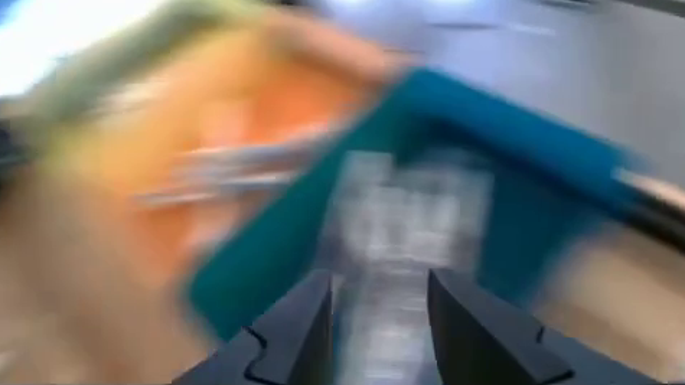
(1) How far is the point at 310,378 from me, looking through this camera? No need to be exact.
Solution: 7 cm
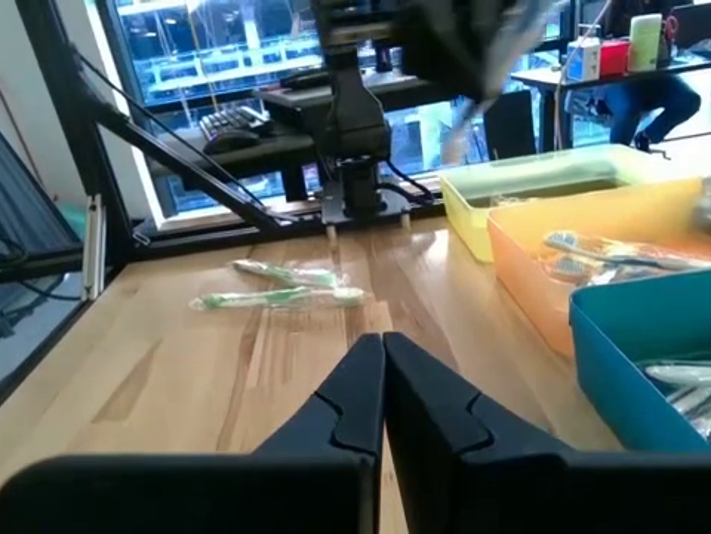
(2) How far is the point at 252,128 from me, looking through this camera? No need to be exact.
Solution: 111 cm
